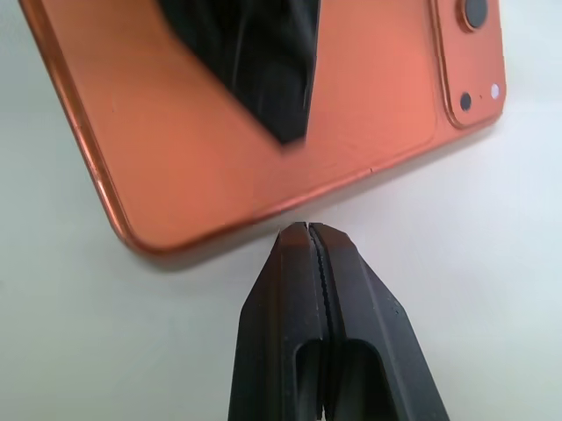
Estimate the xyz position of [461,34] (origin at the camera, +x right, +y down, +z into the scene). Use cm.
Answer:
(7.2, -6.8, 13.3)

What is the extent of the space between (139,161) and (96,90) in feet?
0.062

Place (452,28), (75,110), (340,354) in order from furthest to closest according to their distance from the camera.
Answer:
(452,28)
(75,110)
(340,354)

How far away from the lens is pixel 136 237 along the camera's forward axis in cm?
8.7

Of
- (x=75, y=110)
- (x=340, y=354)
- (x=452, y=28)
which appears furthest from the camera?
(x=452, y=28)

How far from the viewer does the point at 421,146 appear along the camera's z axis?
12.8 centimetres

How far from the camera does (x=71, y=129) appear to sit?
82 millimetres

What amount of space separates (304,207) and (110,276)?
55mm

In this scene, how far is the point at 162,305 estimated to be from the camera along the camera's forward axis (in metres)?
0.085

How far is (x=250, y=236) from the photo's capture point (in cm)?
9.6

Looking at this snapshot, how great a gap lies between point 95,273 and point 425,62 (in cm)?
12.8

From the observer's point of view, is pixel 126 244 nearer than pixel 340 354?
No

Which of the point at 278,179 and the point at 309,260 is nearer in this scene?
the point at 309,260

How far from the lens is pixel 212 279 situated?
3.53 inches

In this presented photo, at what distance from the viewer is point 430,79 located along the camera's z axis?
12.8 centimetres

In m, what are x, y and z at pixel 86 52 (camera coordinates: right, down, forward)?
(-0.045, -0.037, 0.080)

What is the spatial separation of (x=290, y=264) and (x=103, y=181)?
0.165 ft

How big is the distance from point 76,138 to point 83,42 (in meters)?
0.022

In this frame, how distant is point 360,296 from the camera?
0.063m

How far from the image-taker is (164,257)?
8.8 cm

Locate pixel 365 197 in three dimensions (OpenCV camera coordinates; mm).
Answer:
(30, -4, 115)

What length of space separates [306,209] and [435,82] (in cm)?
7.5

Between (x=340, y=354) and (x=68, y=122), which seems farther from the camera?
(x=68, y=122)
